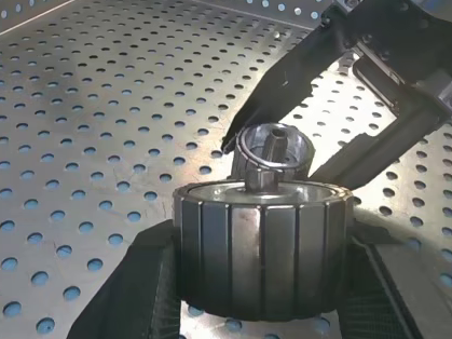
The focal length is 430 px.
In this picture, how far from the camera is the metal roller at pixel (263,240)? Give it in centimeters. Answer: 8.1 centimeters.
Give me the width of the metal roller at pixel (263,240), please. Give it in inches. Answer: 1.4 inches.
